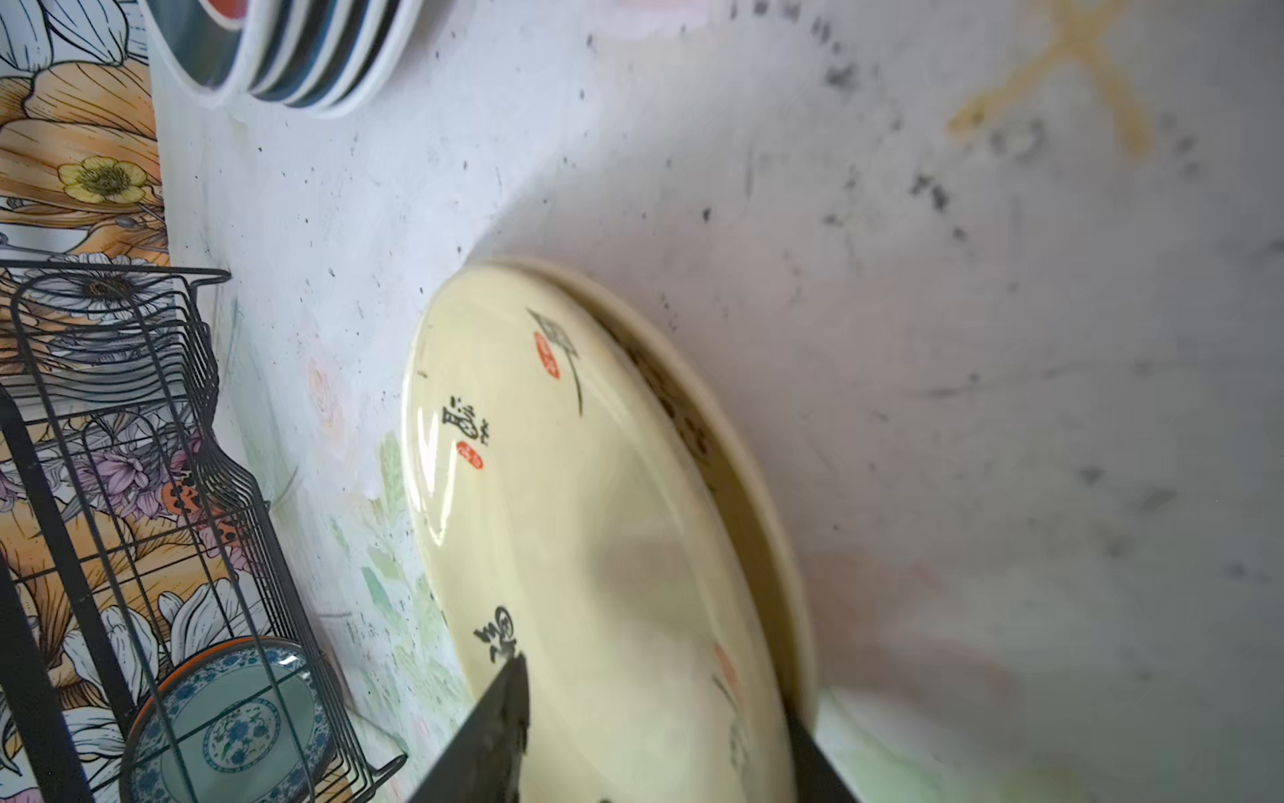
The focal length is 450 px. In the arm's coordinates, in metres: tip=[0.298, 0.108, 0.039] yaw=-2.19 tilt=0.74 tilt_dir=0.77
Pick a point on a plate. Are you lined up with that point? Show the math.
Plate: pixel (568, 525)
Where the gripper would land if lowered vertically: (696, 608)
Offset right in the picture ~ -0.031 m
Offset up in the picture ~ 0.016 m
Picture right, in the arm's axes = (cos(yaw), sin(yaw)) = (cos(-2.19), sin(-2.19)) = (-0.580, -0.814)
Picture up, in the arm's axes = (-sin(yaw), cos(yaw)) = (0.814, -0.580)
Move = offset right * picture right + offset up * picture up = -0.031 * (-0.580, -0.814) + 0.016 * (0.814, -0.580) = (0.031, 0.016) m
Target = tip + move = (0.298, 0.108) + (0.031, 0.016) = (0.329, 0.124) m
Distance to move = sqrt(0.031**2 + 0.016**2) = 0.035 m
Lined up (within 0.02 m)? 0.035 >= 0.02, so no
